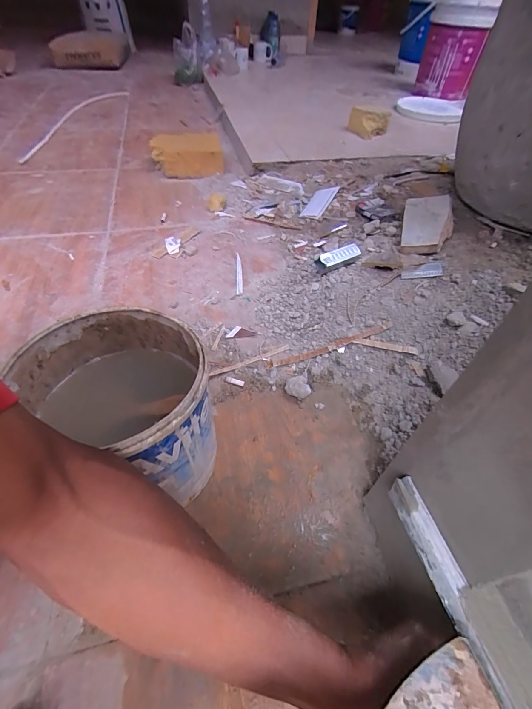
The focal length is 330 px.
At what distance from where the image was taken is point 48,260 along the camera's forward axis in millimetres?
697

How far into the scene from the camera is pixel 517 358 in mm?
177

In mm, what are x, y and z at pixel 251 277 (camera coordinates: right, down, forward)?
(-31, -161, 683)

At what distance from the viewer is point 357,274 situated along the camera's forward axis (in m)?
0.64

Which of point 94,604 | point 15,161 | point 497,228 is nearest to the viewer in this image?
point 94,604

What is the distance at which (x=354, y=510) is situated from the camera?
0.40m

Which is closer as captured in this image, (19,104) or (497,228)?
(497,228)

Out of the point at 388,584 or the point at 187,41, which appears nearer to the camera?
the point at 388,584

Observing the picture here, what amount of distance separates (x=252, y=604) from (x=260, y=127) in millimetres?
1196

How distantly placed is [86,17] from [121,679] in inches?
110.71

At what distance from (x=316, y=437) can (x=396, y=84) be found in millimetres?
1811

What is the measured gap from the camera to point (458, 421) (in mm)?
230

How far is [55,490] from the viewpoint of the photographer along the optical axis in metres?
0.20

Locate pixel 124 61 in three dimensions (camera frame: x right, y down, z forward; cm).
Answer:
(-76.4, -157.9, 175.1)

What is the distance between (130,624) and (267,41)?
2.27m

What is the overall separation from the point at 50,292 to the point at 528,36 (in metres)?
0.97

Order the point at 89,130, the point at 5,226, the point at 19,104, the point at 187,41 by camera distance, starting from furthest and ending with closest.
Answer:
the point at 187,41 > the point at 19,104 > the point at 89,130 > the point at 5,226

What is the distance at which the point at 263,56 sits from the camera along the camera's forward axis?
1711 mm

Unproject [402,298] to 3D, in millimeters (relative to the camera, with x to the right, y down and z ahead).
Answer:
(242, -98, 575)

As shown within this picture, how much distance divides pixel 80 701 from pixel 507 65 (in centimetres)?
102.4

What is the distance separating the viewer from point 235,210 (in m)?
0.86

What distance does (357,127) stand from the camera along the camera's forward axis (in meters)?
1.05
